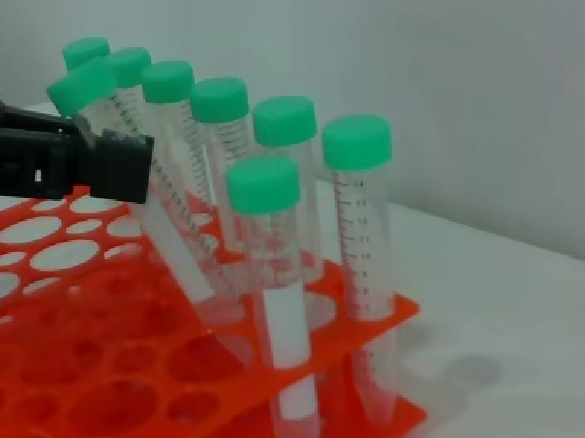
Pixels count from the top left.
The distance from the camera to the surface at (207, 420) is 26.7 centimetres.
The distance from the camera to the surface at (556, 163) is 43.5 centimetres.
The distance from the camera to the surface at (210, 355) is 30.9 centimetres.
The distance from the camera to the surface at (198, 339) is 31.5 centimetres.
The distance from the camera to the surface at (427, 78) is 46.9 centimetres.
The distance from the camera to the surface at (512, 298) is 40.6 centimetres.
